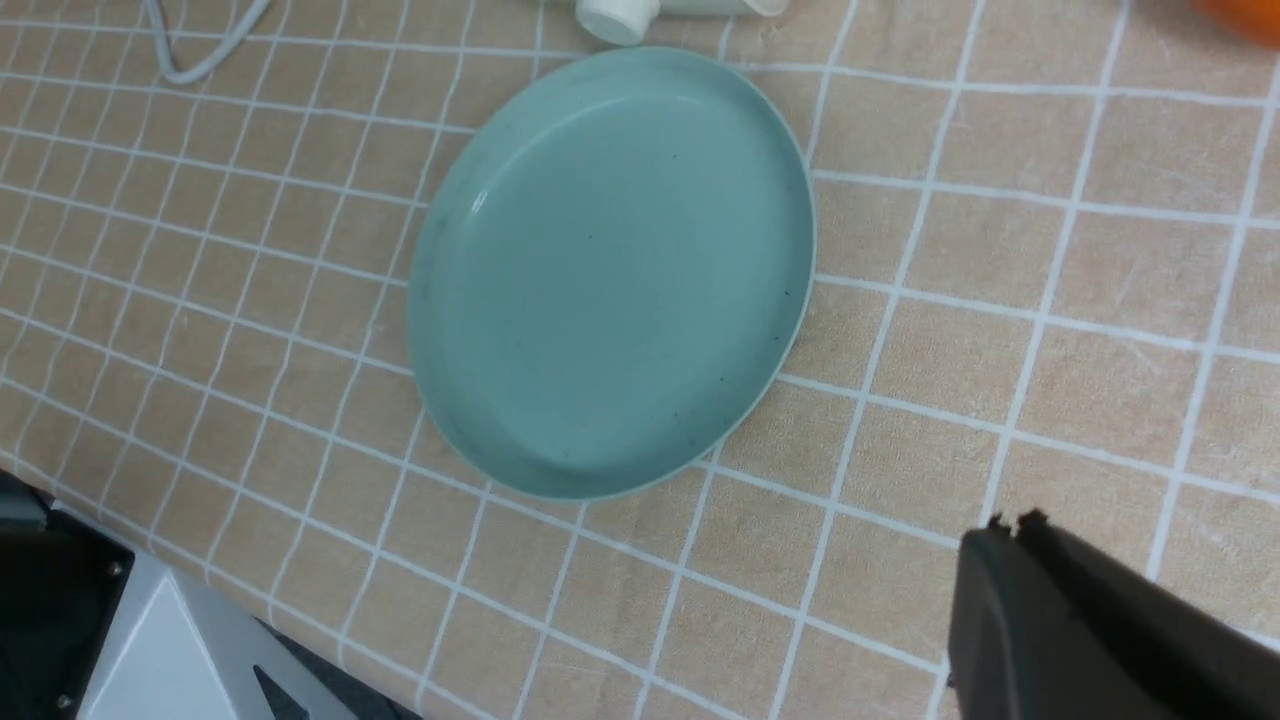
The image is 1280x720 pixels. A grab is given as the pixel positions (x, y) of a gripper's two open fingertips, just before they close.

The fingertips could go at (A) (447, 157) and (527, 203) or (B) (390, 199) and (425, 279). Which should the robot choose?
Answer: A

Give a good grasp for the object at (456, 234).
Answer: [[571, 49], [594, 155]]

